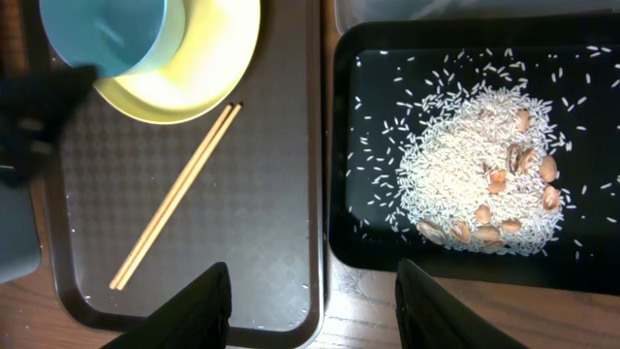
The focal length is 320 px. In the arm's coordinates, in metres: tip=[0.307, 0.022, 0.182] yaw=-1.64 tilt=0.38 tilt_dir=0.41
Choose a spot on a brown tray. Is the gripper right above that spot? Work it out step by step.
Brown tray: at (246, 219)
Going straight down, the gripper lands at: (347, 193)
Offset right in the picture ≈ -0.096 m
Offset up in the picture ≈ -0.029 m
Picture right, in the arm's axes = (cos(yaw), sin(yaw)) = (cos(-1.64), sin(-1.64)) = (-0.069, -0.998)
Picture up, in the arm's axes = (-sin(yaw), cos(yaw)) = (0.998, -0.069)
Move = offset right · picture right + offset up · picture up = -0.096 · (-0.069, -0.998) + (-0.029) · (0.998, -0.069) = (-0.022, 0.098) m
Target = tip + move = (0.307, 0.022) + (-0.022, 0.098) = (0.285, 0.120) m
Length of the move = √((-0.022)² + 0.098²) = 0.100 m
Lined up (within 0.02 m)? 0.100 ≥ 0.02, so no
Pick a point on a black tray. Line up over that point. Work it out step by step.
Black tray: at (371, 247)
Going straight down, the gripper lands at: (347, 193)
Offset right in the picture ≈ 0.022 m
Offset up in the picture ≈ -0.048 m
Picture right, in the arm's axes = (cos(yaw), sin(yaw)) = (cos(-1.64), sin(-1.64)) = (-0.069, -0.998)
Picture up, in the arm's axes = (-sin(yaw), cos(yaw)) = (0.998, -0.069)
Move = offset right · picture right + offset up · picture up = 0.022 · (-0.069, -0.998) + (-0.048) · (0.998, -0.069) = (-0.049, -0.019) m
Target = tip + move = (0.307, 0.022) + (-0.049, -0.019) = (0.258, 0.003) m
Length of the move = √((-0.049)² + (-0.019)²) = 0.053 m
Already lined up (within 0.02 m)? 0.053 ≥ 0.02, so no
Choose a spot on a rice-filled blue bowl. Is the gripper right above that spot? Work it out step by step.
Rice-filled blue bowl: at (119, 35)
Going straight down, the gripper lands at: (347, 193)
Offset right in the picture ≈ -0.216 m
Offset up in the picture ≈ 0.146 m
Picture right, in the arm's axes = (cos(yaw), sin(yaw)) = (cos(-1.64), sin(-1.64)) = (-0.069, -0.998)
Picture up, in the arm's axes = (-sin(yaw), cos(yaw)) = (0.998, -0.069)
Move = offset right · picture right + offset up · picture up = -0.216 · (-0.069, -0.998) + 0.146 · (0.998, -0.069) = (0.161, 0.205) m
Target = tip + move = (0.307, 0.022) + (0.161, 0.205) = (0.468, 0.227) m
Length of the move = √(0.161² + 0.205²) = 0.261 m
Lined up (within 0.02 m)? 0.261 ≥ 0.02, so no
